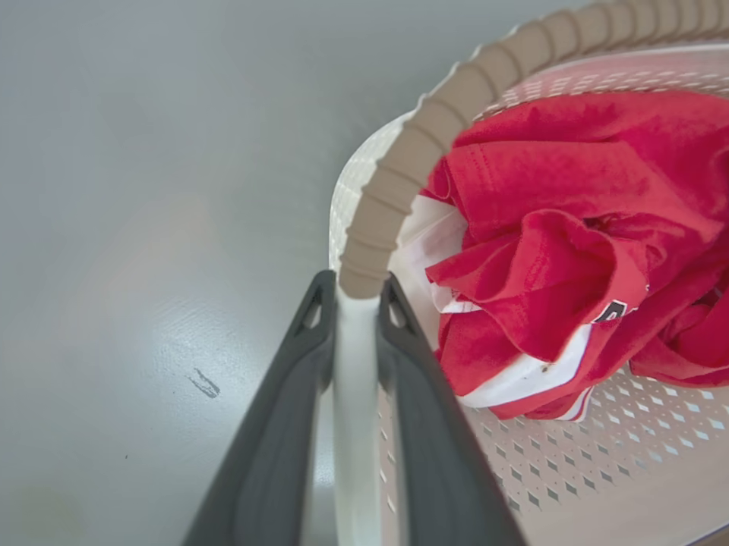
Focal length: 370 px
Is point (225,353) further back in the scene than point (710,270)?
Yes.
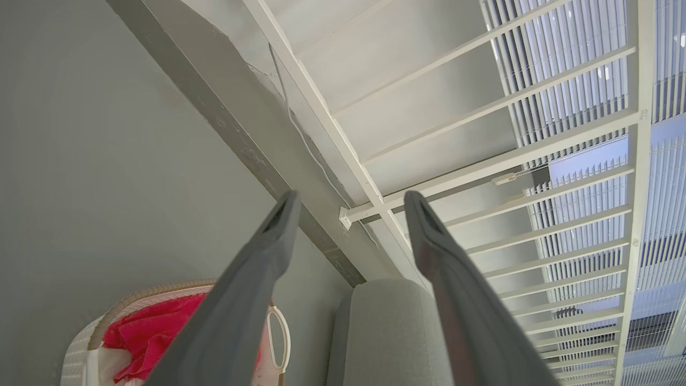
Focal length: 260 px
Is point (437,42) further back in the scene than point (612,273)?
No.
